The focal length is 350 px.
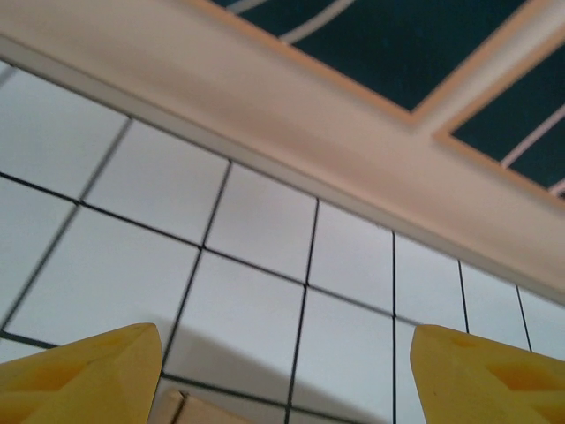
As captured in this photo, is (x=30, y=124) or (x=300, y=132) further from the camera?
(x=300, y=132)

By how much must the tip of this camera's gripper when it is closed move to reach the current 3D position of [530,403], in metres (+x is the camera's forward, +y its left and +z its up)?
(-0.037, -0.040, 0.003)

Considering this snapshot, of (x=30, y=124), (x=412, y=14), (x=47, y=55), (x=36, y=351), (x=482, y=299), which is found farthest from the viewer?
(x=482, y=299)

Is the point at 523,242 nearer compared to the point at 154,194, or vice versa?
the point at 154,194

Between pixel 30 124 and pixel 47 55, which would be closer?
pixel 30 124

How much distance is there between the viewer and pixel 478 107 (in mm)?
298

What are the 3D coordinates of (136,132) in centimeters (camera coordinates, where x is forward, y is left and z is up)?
(31.6, 13.1, 7.4)

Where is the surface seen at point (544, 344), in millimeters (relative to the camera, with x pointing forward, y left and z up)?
(420, -320, -159)

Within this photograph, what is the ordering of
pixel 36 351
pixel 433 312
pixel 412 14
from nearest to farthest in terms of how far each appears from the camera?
pixel 36 351, pixel 412 14, pixel 433 312

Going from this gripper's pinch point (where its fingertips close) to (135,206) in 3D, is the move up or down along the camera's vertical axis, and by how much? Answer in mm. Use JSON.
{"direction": "up", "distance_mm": 40}

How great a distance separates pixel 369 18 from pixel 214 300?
0.244 m

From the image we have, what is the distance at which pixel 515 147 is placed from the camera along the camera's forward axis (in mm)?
325

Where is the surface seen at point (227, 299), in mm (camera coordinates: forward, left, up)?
(281, 43, -69)

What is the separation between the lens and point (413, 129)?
0.328 meters

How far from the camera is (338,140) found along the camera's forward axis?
352 millimetres

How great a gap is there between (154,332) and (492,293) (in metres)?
0.447

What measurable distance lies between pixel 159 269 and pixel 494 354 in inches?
9.49

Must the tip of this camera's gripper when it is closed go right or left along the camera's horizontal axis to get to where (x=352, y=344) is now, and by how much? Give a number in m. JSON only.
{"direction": "right", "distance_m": 0.063}

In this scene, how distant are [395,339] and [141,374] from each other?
299 millimetres

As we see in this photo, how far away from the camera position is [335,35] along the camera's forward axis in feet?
0.885

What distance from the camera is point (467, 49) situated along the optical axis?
26.2cm

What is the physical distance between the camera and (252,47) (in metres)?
0.289

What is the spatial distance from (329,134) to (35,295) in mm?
277

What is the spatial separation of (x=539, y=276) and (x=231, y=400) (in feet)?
1.511

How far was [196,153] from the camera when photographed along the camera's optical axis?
33.3 centimetres

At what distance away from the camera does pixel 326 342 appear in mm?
301

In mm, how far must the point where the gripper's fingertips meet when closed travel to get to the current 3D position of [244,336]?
192
